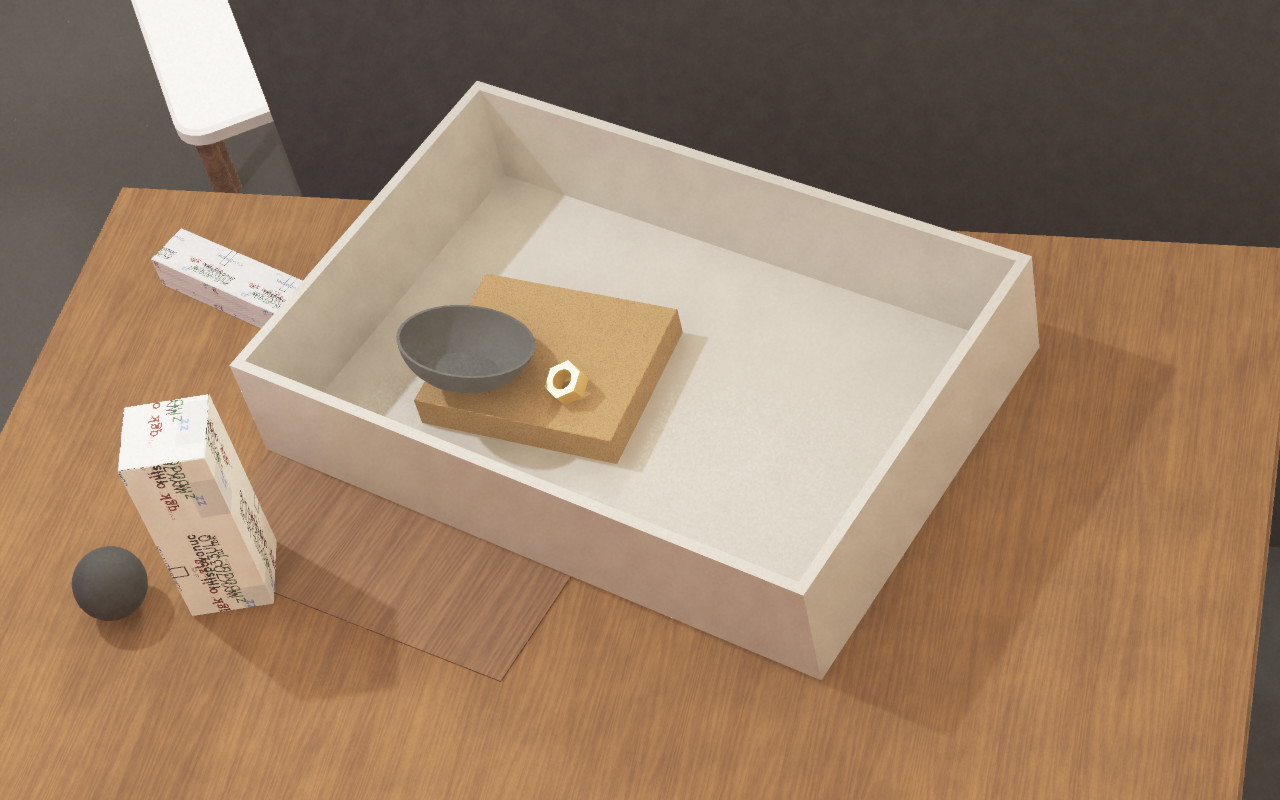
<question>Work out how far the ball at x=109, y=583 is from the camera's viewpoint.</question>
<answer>approximately 2.27m</answer>
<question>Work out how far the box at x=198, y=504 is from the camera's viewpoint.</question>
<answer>approximately 2.19m</answer>
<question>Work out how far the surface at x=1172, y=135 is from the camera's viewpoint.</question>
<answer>approximately 2.75m</answer>
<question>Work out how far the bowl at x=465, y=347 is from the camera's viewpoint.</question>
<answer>approximately 2.40m</answer>
